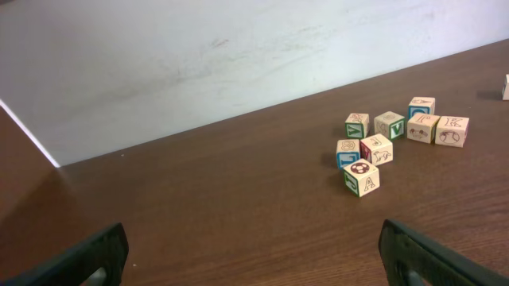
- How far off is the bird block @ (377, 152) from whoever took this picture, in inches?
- 13.4 in
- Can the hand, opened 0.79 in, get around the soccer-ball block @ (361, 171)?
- no
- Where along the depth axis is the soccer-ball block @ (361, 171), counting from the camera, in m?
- 0.308 m
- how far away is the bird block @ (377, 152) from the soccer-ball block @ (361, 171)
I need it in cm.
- 5.2 cm
